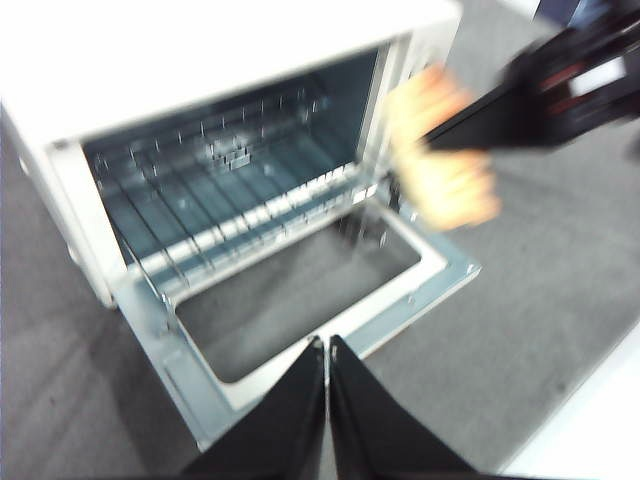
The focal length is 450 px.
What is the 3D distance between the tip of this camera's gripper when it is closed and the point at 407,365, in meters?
0.307

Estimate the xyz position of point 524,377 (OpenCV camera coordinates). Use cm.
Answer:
(18.0, 12.6, 41.8)

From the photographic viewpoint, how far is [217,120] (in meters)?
0.495

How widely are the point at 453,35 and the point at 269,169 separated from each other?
22.7 cm

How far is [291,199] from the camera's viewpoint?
1.458ft

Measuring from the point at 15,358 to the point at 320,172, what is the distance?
0.330m

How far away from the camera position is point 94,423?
34.4cm

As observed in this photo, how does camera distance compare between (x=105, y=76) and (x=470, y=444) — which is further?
(x=470, y=444)

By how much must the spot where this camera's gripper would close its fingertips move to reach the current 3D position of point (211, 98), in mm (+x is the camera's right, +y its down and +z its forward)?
(-75, -121, 169)

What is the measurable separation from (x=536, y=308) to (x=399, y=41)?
295 millimetres

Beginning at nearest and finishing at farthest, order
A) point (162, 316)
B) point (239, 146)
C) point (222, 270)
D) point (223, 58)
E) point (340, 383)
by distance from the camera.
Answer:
point (340, 383), point (223, 58), point (162, 316), point (222, 270), point (239, 146)

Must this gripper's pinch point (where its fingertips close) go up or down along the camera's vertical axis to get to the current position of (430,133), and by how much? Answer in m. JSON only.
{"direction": "up", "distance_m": 0.089}

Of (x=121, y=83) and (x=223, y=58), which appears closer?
(x=121, y=83)

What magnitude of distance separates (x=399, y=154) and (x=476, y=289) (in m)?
0.254

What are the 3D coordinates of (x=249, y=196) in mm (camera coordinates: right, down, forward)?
(-82, -46, 475)

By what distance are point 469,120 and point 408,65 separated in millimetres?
195

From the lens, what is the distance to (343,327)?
0.380m

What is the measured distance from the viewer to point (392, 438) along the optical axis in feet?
0.240

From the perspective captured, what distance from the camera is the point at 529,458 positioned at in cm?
37.4

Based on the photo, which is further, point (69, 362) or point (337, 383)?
point (69, 362)

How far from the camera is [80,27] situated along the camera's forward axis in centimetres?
30.3

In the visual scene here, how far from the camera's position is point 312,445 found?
90mm

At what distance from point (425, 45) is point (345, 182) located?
154mm

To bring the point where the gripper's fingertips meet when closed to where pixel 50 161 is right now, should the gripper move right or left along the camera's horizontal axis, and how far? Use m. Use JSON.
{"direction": "left", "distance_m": 0.155}

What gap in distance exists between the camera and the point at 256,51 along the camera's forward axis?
0.314 metres

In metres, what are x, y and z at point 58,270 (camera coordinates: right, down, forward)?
(-0.248, 0.028, 0.420)

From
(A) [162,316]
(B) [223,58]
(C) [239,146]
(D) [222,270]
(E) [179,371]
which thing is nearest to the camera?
(B) [223,58]
